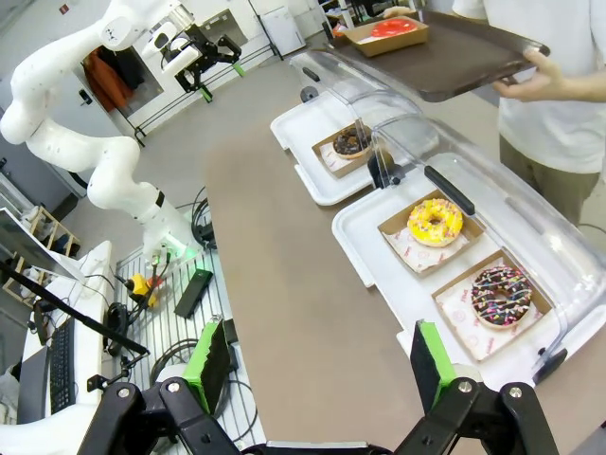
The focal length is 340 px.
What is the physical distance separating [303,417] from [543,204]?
527mm

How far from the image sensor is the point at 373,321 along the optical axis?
1.760 feet

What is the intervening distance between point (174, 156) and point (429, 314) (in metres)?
3.299

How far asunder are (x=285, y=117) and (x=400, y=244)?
0.602 m

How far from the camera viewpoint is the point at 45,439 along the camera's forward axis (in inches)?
18.00

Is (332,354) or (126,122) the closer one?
(332,354)

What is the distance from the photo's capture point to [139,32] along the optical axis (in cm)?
54.5

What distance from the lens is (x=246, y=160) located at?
97.9 cm

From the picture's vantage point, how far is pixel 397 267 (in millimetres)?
569

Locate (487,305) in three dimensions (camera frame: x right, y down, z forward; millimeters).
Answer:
(259, 100, 431)

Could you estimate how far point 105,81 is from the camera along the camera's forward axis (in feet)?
10.900

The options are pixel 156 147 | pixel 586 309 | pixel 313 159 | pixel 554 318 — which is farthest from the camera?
pixel 156 147

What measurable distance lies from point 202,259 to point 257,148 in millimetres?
373

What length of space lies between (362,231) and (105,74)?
13.341 ft

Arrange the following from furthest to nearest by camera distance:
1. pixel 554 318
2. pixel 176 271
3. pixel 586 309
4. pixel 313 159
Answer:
1. pixel 176 271
2. pixel 313 159
3. pixel 554 318
4. pixel 586 309

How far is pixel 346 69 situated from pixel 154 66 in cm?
391.0

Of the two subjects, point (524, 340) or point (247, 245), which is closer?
point (524, 340)

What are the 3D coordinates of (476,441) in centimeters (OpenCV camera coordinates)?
(23.1, 27.6, 36.0)

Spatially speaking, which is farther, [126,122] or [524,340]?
[126,122]

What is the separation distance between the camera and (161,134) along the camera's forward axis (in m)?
3.915

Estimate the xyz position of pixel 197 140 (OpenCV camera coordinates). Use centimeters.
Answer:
(-108.2, -95.7, 330.0)

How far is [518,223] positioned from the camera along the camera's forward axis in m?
0.509

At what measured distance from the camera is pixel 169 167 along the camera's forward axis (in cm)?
319.9
